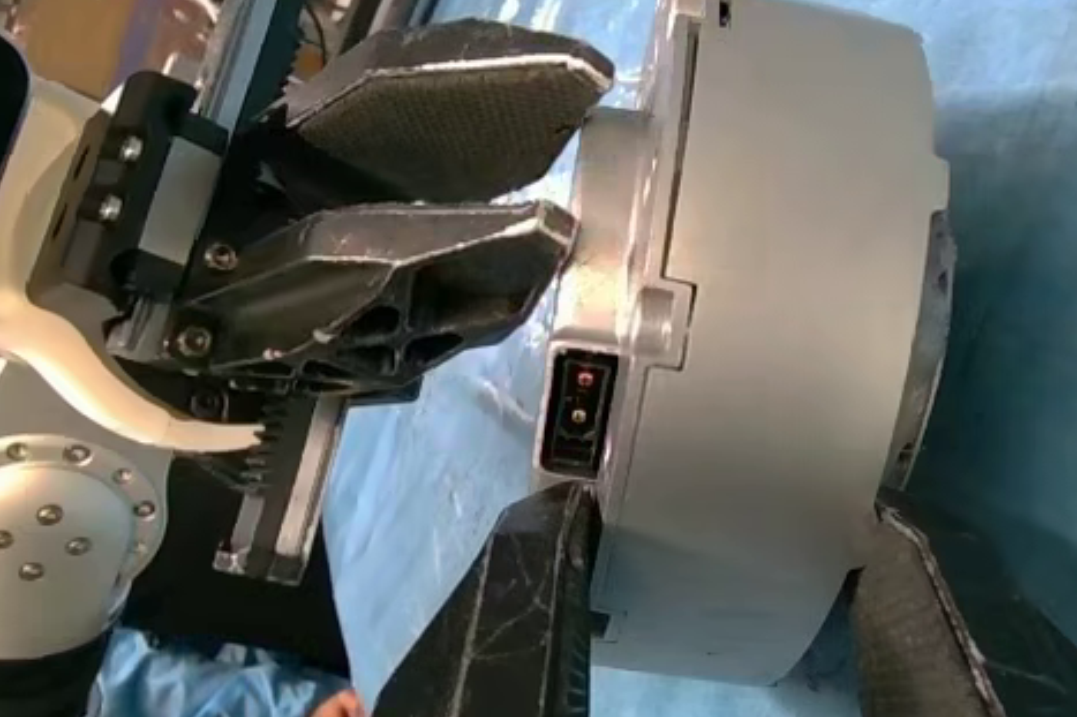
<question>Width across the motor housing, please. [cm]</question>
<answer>About 3.9 centimetres across.</answer>
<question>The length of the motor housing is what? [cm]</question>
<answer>7.6 centimetres or so.</answer>
